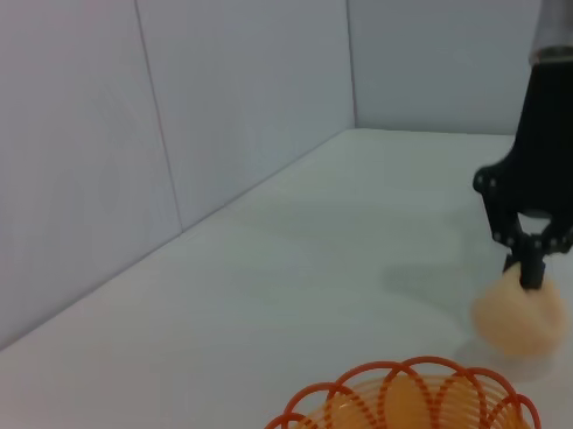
1. Confirm or deny: the pastry at 519,321 is wider than 4cm.
yes
2. Estimate how far from the lens the pastry at 519,321 is. Reply in plain English.
The pastry at 519,321 sits about 42.8cm away.
